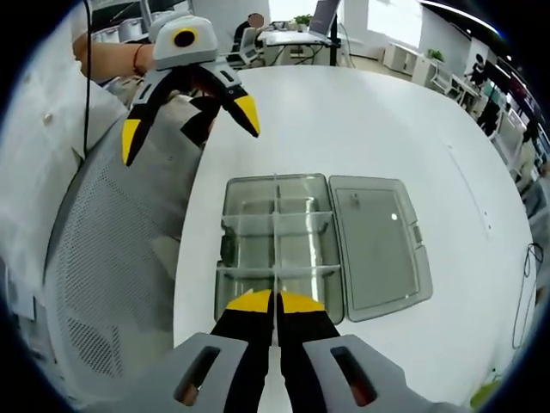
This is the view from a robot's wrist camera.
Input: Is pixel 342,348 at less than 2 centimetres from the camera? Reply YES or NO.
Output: NO
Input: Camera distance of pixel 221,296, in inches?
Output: 5.9 inches
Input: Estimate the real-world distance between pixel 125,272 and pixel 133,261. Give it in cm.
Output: 2.1 centimetres
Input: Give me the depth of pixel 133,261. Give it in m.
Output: 0.180 metres
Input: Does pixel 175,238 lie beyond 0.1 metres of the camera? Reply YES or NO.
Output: YES
